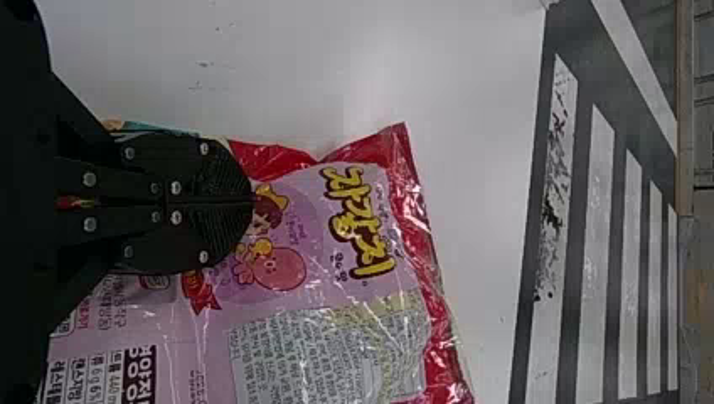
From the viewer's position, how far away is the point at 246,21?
0.226 m

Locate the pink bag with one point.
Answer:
(295,310)

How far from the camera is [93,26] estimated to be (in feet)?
0.586
